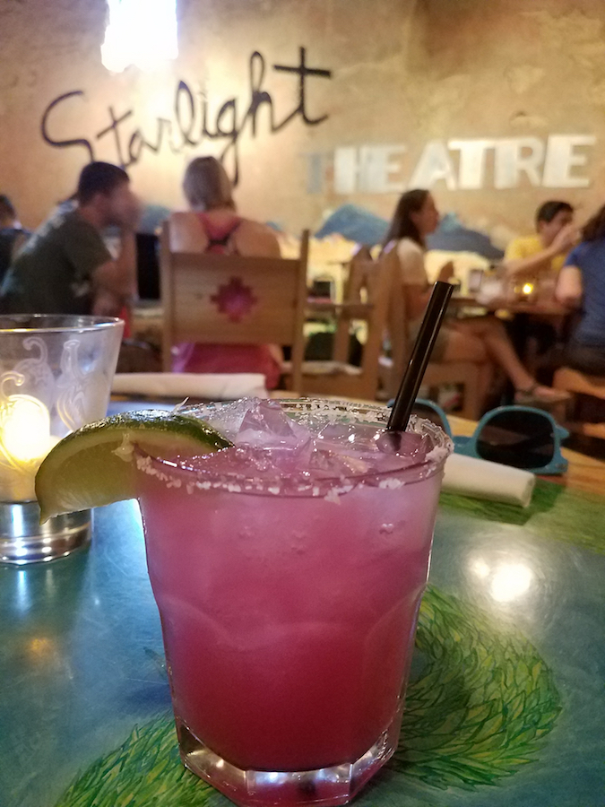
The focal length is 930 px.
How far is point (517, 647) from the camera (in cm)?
29.1
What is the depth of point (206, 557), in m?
0.244
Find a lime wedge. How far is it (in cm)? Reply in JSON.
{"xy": [111, 454], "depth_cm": 26.4}
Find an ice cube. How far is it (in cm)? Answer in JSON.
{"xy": [271, 428], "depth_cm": 27.5}
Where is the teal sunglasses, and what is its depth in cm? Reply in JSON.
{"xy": [507, 438], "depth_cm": 49.2}
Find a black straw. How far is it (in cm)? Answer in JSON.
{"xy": [420, 356], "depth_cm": 27.1}
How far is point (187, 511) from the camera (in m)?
0.241
